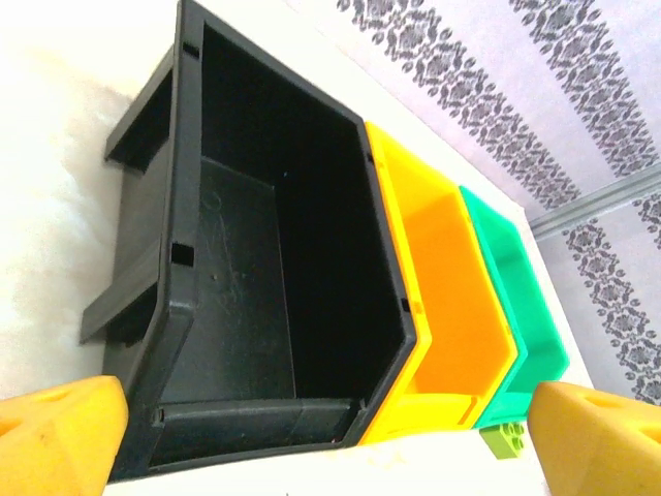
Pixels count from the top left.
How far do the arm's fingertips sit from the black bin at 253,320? 0.13 m.
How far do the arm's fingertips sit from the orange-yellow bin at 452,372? 0.22 m.
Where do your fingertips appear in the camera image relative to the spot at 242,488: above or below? Above.
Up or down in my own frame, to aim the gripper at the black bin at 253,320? Down.
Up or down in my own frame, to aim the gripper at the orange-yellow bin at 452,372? Down.
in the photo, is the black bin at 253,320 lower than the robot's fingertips No.
